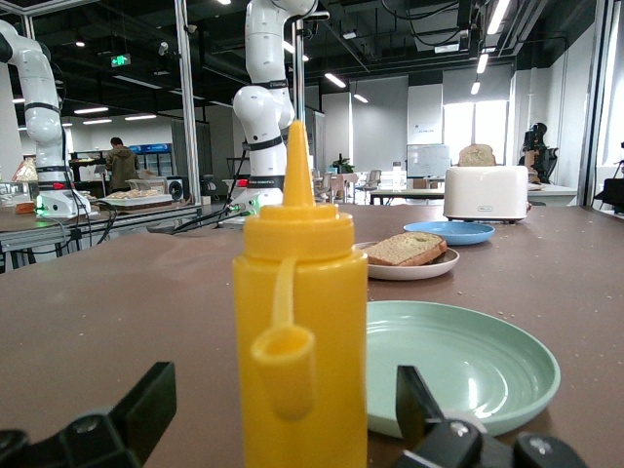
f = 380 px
the mint-green plate at (484, 370) approach depth from fingertips (centimeters)	12.5
jaw tip to the yellow squeeze bottle at (299, 270) distance (centimeters)	7.4
the mint-green plate at (484, 370) left/right of gripper	right
